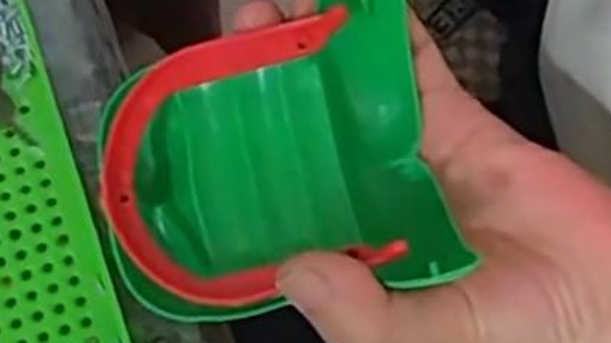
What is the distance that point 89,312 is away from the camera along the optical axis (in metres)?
0.312

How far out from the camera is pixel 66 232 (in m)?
0.320

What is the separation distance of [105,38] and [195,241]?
10.0cm

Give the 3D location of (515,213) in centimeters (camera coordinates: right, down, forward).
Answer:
(6.4, 1.3, 30.6)

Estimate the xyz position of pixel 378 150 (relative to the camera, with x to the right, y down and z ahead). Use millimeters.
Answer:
(23, -7, 315)

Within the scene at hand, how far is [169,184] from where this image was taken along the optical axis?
302 mm

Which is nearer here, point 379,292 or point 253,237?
point 379,292

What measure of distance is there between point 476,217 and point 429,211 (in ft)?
0.059

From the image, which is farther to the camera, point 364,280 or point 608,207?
point 608,207

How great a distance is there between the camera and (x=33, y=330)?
31.0cm

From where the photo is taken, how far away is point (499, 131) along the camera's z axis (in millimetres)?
310

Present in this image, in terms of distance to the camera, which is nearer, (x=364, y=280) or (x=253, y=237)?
(x=364, y=280)

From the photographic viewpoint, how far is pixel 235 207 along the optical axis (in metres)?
0.288

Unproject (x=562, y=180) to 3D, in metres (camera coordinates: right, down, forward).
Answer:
(0.077, 0.002, 0.304)

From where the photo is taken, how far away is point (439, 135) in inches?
12.32

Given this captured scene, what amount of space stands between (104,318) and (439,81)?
0.130 meters

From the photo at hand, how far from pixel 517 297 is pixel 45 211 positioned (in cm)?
15.2

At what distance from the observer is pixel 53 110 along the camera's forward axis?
336 mm

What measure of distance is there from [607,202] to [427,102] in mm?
62

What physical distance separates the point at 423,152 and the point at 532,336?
65 mm

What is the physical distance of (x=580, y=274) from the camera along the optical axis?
0.295 meters
